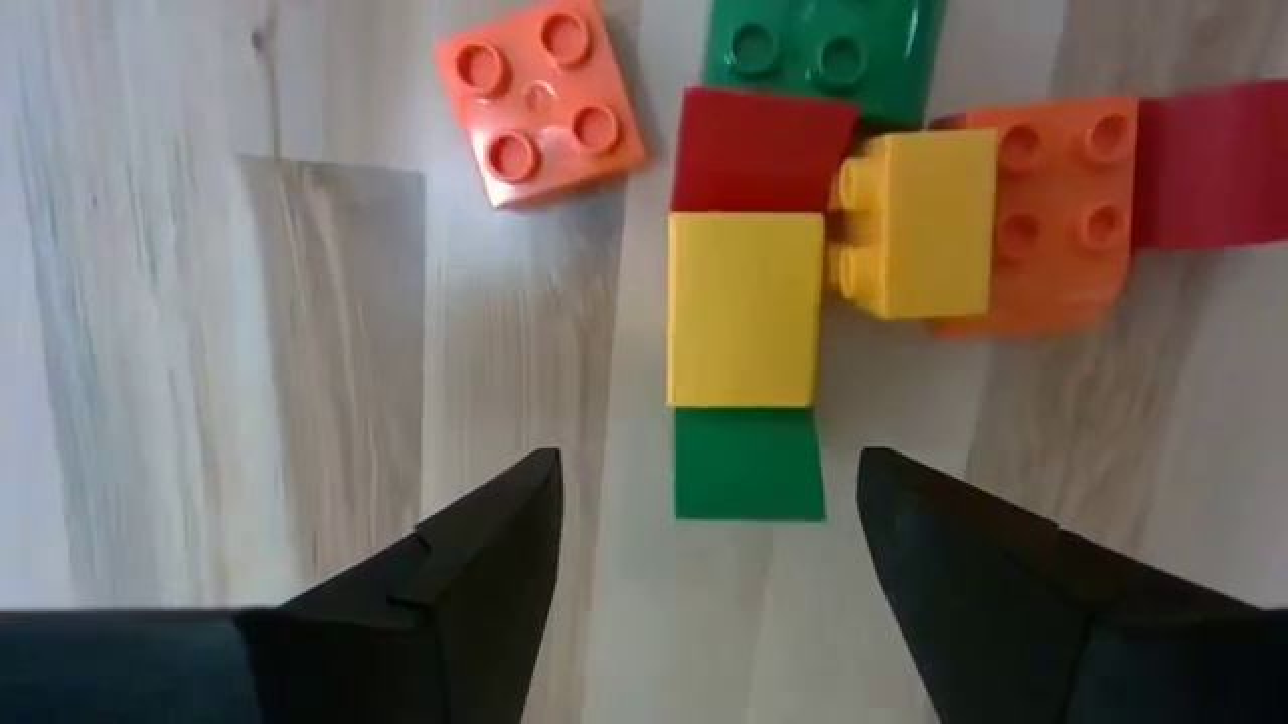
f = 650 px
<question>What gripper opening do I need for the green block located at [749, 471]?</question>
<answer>approx. 3.0 cm</answer>
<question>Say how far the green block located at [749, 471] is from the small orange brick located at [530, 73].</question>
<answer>approx. 8.7 cm</answer>
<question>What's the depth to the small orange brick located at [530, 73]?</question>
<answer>approx. 11.8 cm</answer>
